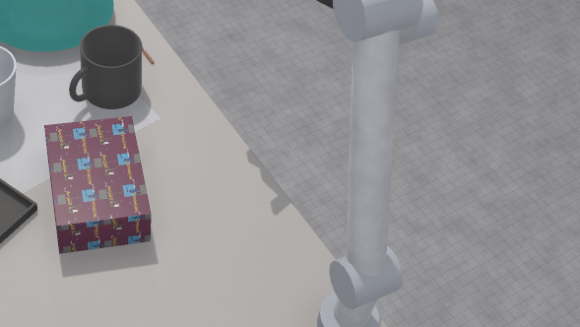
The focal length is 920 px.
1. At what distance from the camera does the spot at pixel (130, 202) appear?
1.19 m.
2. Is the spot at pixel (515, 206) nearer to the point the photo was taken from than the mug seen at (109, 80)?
No.
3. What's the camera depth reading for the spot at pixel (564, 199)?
2.23 m.
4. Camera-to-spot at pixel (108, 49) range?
1.38 m.
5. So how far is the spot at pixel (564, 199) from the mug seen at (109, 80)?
1.32 m.
